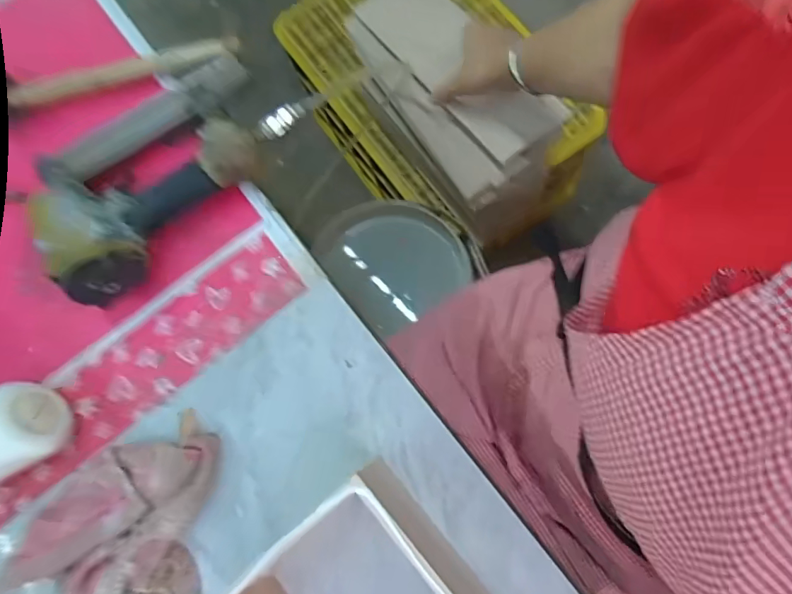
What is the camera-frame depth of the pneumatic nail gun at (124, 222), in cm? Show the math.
Edge pixels: (246, 69), (45, 272)
Real size across the view ≈ 26.5 cm
Size in the image = √((246 - 45)² + (272 - 69)²) = 286 px
Focal length ≈ 470 px
Distance from the camera = focal length · real size / size in the image = 470 · 26.5 / 286 = 43.5 cm
